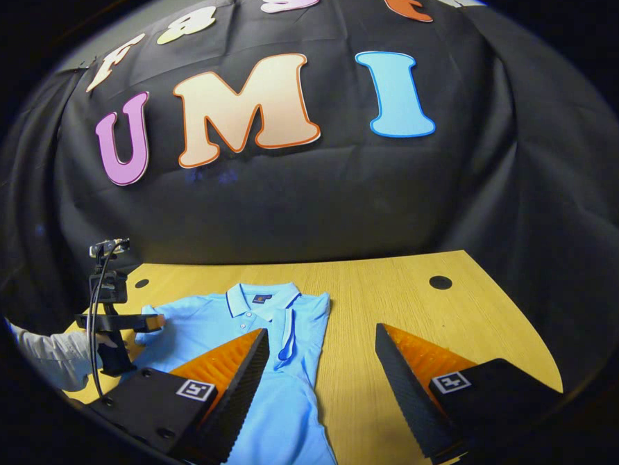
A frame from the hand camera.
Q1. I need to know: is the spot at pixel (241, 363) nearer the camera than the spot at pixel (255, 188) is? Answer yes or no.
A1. Yes

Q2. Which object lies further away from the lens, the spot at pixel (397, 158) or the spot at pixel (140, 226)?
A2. The spot at pixel (140, 226)

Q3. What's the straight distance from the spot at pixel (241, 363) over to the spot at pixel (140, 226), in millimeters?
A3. About 665 millimetres

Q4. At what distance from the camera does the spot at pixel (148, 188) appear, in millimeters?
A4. About 485 millimetres

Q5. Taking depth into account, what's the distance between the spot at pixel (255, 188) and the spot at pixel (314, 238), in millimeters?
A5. About 206 millimetres

